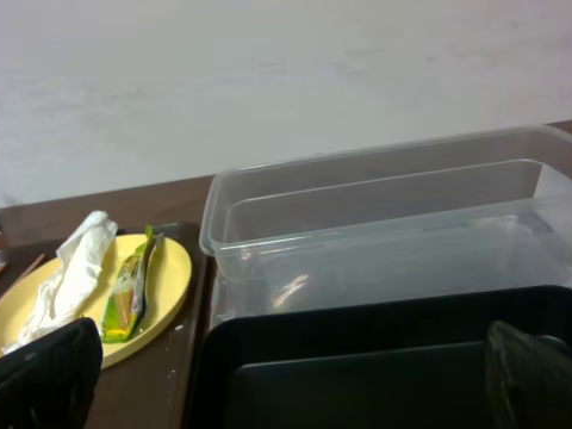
In this image, the surface at (91,63) is behind the surface at (552,149) by roughly 17.9 centimeters.
A straight line from the surface at (91,63) to the surface at (148,328) would be 39.1 centimeters long.
The surface at (190,294) and the surface at (94,294) sit about 10.2 centimeters from each other.
The distance from the camera to the surface at (190,294) is 36.8 centimeters.
